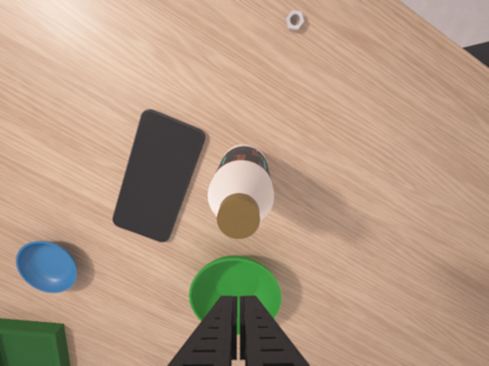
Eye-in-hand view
Which side would I find the bowl at (46, 266) on relative to my fingers, left or right?
Answer: left
What's the sideways correction so the jaws line up with the nut at (296, 14) (cm)?
Answer: 6.0 to the right
How much do the fingers need to go left or right to get in line with the phone at (157, 174) (cm)?
Answer: 9.8 to the left
How far to the side of the end effector does the spot at pixel (195, 303) lie (cm)?
Answer: 5.7 to the left
to point at the bottle at (240, 190) how must the gripper move in left right and up down
Use cm.
Answer: 0.1 to the right, 2.5 up
State the distance between the gripper fingertips and the bowl at (234, 284). Use cm.
Answer: 28.9
The spot at pixel (416, 72) is on the left or the right of the end effector?
Answer: right
